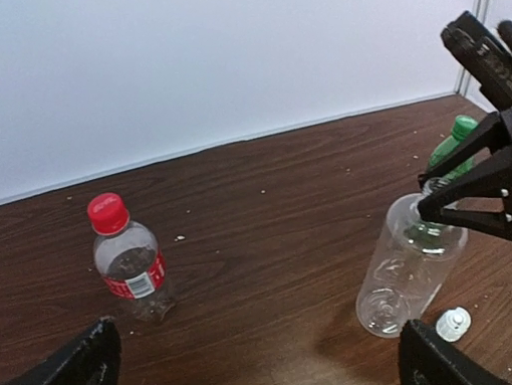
Looking from the camera, on which side of the red-capped bottle located at (x=130, y=262) would you fail to find the white cap located at (x=455, y=321), left or right? -> left
Looking from the camera, on which side of the red-capped bottle located at (x=130, y=262) would you find the green bottle located at (x=464, y=123), left or right? -> right
Pick the item nearer the photo's right edge: the white cap located at (x=455, y=321) or the red cap located at (x=107, y=210)? -> the white cap
Which direction of camera yaw, right or left, would take the red cap located at (x=107, y=210) farther from the middle of the image? -> right
Once the picture is rotated 180 degrees, which would have the smaller top-origin y pixel value, the red cap located at (x=107, y=210) or the white cap located at (x=455, y=321)? -> the white cap
